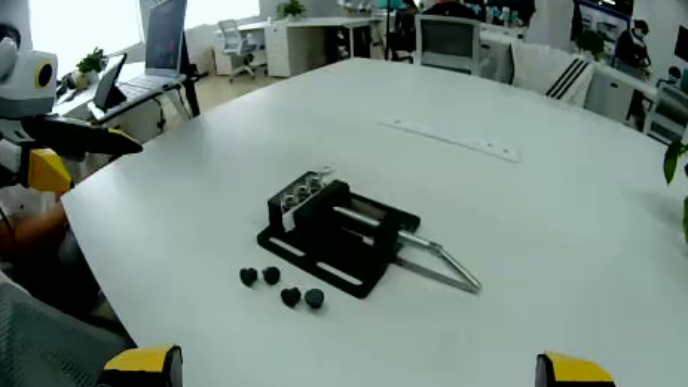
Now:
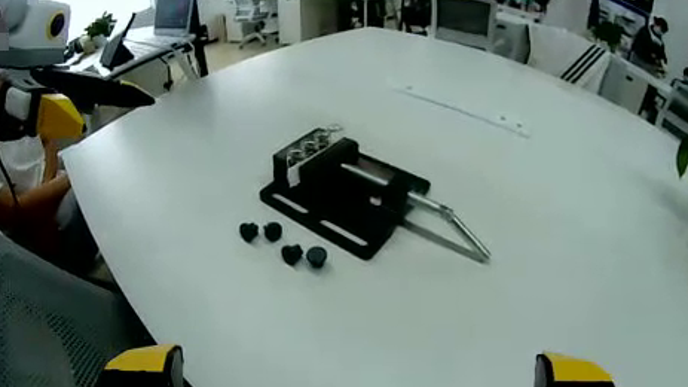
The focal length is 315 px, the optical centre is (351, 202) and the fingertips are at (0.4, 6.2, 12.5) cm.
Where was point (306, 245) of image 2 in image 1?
[304, 287]
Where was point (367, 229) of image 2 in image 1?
[361, 269]
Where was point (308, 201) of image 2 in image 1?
[303, 244]
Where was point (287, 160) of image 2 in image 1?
[281, 205]
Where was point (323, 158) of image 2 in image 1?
[315, 202]
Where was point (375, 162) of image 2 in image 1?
[366, 202]
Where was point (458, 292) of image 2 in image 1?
[451, 323]
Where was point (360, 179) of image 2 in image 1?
[352, 221]
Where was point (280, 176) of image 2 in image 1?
[275, 221]
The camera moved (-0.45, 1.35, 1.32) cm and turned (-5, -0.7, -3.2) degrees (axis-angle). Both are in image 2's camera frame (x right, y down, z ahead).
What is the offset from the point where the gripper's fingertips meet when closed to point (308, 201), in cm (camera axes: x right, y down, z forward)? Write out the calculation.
Same point in image 1: (303, 244)
Lens distortion: small
Without the rotation = (303, 244) rotated by (5, 0.7, 3.2) degrees = (306, 214)
Shift in y = 214 - 201 = 13 px
Pixels from centre = 214 - 202 = 12 px
Depth = (focal length * move down - pixels from centre * move ahead) / shift = (315 * 1.35 - 12 * 1.32) / 13 = (425.25 - 15.84) / 13 = 409.41 / 13 = 31.5 cm
Right of the camera = (x - centre x) * depth / focal length = (308 - 351) * 31.5 / 315 = -4.3 cm
Down from the camera = (y - centre y) * depth / focal length = (201 - 202) * 31.5 / 315 = -0.1 cm
Offset = (right, down, depth) - fingertips = (-4.3, -0.1, 31.5) - (0.4, 6.2, 12.5) = (-4.7, -6.3, 19.0) cm
Would closing now pinch that exact spot? no
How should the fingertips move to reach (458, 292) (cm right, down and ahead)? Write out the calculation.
Same point in image 1: (451, 323)
Lens distortion: too large to triangulate
Depth: about 25.1 cm
Right of the camera: about 9.2 cm
Down from the camera: about 7.7 cm
Offset = (right, down, depth) - fingertips = (9.2, 7.7, 25.1) - (0.4, 6.2, 12.5) = (8.8, 1.5, 12.6) cm
Would closing now pinch that exact spot? no
